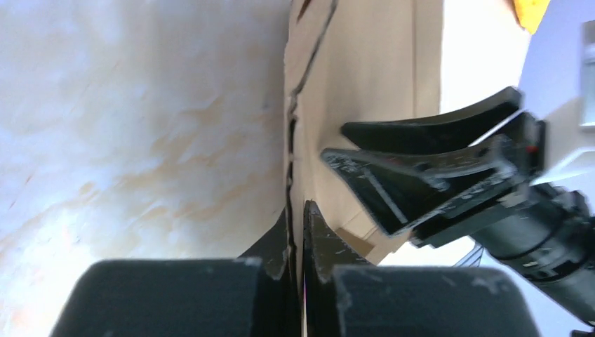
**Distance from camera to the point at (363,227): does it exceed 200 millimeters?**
yes

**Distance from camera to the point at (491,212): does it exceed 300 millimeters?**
no

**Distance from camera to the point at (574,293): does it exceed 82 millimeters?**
yes

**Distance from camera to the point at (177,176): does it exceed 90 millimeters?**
yes

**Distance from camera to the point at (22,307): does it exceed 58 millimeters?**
yes

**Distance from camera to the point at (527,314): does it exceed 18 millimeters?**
yes

